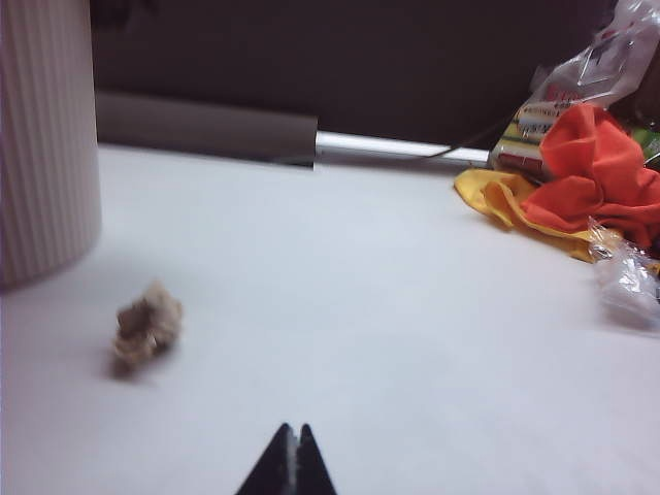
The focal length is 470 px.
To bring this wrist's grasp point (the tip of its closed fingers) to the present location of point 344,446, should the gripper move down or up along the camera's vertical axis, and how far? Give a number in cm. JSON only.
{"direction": "down", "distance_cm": 8.1}

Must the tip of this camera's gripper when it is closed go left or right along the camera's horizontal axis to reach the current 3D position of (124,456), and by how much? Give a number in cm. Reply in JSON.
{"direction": "left", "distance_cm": 10.7}

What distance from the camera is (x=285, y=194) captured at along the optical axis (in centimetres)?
60.7

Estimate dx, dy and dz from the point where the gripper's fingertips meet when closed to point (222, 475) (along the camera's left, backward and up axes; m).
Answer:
(0.052, -0.158, -0.087)

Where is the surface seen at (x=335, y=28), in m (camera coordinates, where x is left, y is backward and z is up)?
(0.000, -0.719, 0.332)

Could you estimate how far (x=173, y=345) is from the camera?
1.107 feet

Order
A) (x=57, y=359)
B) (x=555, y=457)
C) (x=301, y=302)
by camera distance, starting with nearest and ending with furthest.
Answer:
(x=555, y=457), (x=57, y=359), (x=301, y=302)

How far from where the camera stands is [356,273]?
45.2 centimetres

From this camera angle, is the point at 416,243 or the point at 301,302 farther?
the point at 416,243

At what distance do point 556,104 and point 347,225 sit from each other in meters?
0.353

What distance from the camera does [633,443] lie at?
303 millimetres

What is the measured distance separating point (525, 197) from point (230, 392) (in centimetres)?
47.7

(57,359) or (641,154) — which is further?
(641,154)

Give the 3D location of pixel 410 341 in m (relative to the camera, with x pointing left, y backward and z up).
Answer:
(-0.059, -0.370, -0.076)

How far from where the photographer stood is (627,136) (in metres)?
0.593

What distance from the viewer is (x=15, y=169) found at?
13.23 inches

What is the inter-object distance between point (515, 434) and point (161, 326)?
0.243 metres

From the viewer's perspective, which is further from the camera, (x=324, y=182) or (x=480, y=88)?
(x=480, y=88)

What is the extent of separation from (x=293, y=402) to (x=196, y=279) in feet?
0.532

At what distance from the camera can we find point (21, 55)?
1.004 ft

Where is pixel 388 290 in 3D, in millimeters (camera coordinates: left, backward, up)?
(-48, -432, -41)

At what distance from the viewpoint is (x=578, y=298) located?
0.457 m

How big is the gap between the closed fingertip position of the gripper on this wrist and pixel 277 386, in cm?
22.7

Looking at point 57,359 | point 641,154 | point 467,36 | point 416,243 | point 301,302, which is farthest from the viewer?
point 467,36

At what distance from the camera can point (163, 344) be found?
33.7 centimetres

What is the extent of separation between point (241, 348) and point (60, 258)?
0.183 metres

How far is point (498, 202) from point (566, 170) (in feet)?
0.292
